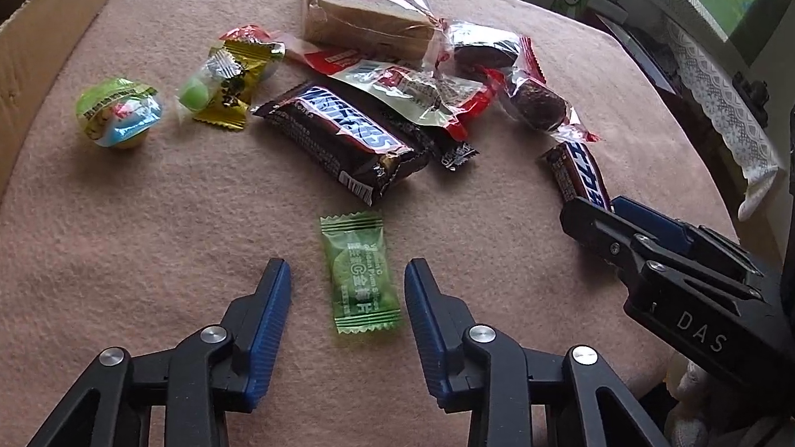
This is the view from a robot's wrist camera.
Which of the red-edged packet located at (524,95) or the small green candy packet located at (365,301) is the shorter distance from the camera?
The small green candy packet
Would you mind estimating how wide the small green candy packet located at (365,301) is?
21 mm
